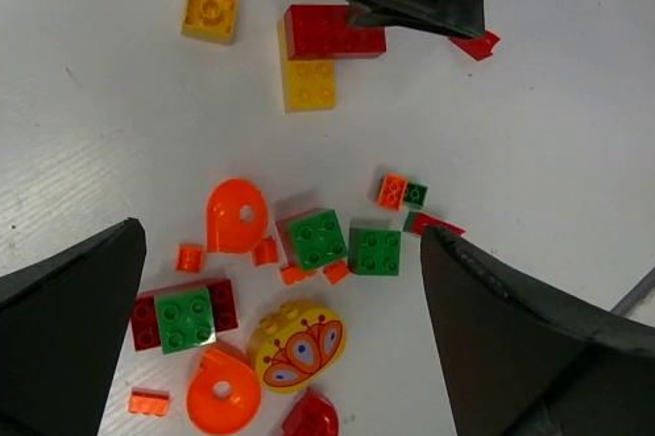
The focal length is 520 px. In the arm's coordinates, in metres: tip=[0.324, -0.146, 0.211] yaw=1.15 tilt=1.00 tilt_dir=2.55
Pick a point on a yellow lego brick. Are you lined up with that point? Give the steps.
Yellow lego brick: pixel (211, 3)
Spot straight below the gripper: (216, 226)
Offset right in the picture ≈ -0.009 m
Offset up in the picture ≈ 0.143 m
Picture right, in the arm's axes = (cos(yaw), sin(yaw)) = (cos(1.15), sin(1.15)) = (0.408, 0.913)
Picture up, in the arm's axes = (-sin(yaw), cos(yaw)) = (-0.913, 0.408)
Move = offset right * picture right + offset up * picture up = -0.009 * (0.408, 0.913) + 0.143 * (-0.913, 0.408) = (-0.134, 0.050) m
New position = tip + move = (0.324, -0.146) + (-0.134, 0.050) = (0.190, -0.096) m
Length of the move = sqrt((-0.134)^2 + 0.050^2) = 0.143 m
Lined up (within 0.02 m)? 0.143 >= 0.02, so no
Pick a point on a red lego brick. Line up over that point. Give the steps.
Red lego brick: pixel (319, 33)
Spot straight below the gripper: (216, 226)
Offset right in the picture ≈ 0.059 m
Offset up in the picture ≈ 0.124 m
Picture right, in the arm's axes = (cos(yaw), sin(yaw)) = (cos(1.15), sin(1.15)) = (0.408, 0.913)
Picture up, in the arm's axes = (-sin(yaw), cos(yaw)) = (-0.913, 0.408)
Move = offset right * picture right + offset up * picture up = 0.059 * (0.408, 0.913) + 0.124 * (-0.913, 0.408) = (-0.089, 0.104) m
New position = tip + move = (0.324, -0.146) + (-0.089, 0.104) = (0.235, -0.042) m
Length of the move = sqrt((-0.089)^2 + 0.104^2) = 0.137 m
Lined up before moving (within 0.02 m)? 0.137 >= 0.02, so no
